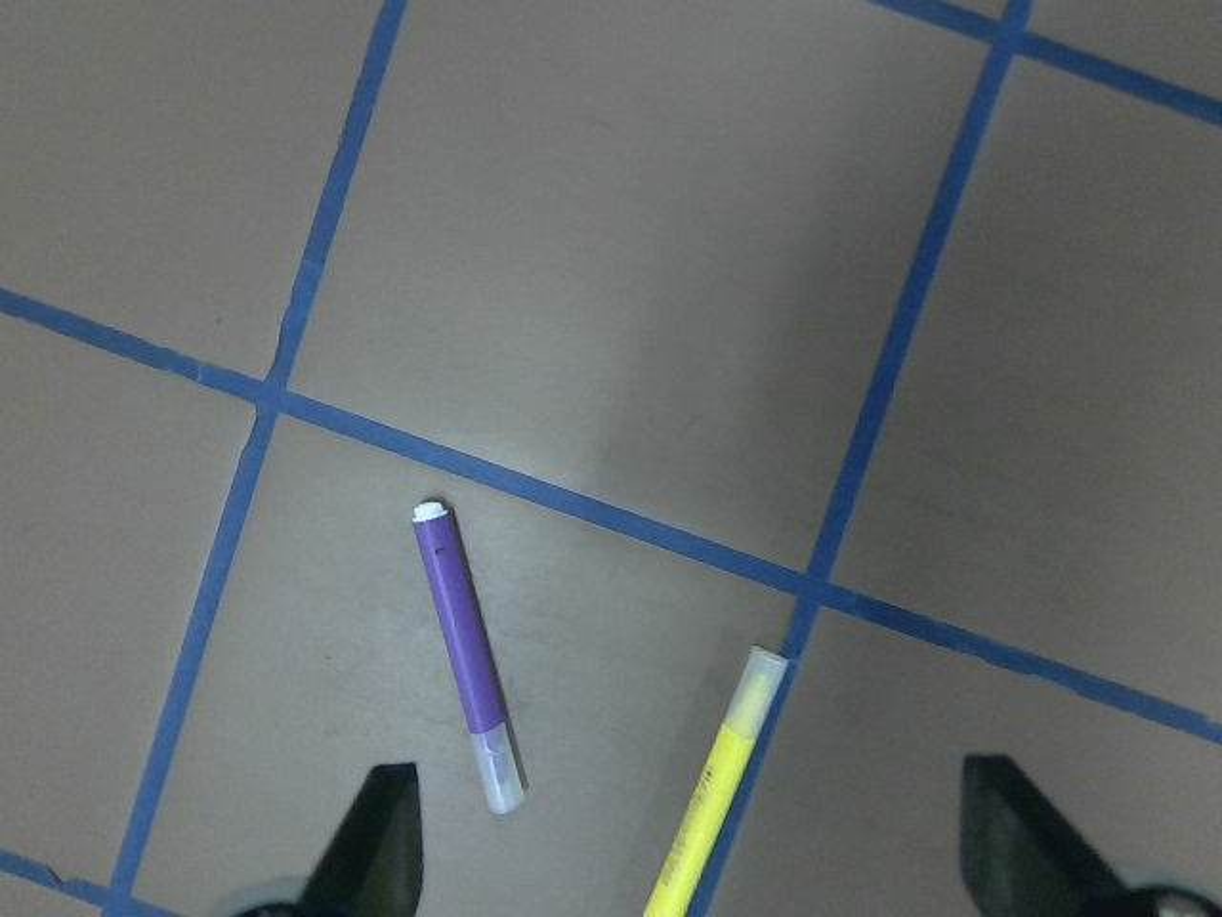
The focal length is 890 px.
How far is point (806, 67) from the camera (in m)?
0.358
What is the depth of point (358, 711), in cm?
38.3
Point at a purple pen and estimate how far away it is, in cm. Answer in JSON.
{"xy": [434, 526], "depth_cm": 36.3}
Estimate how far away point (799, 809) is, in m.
0.383
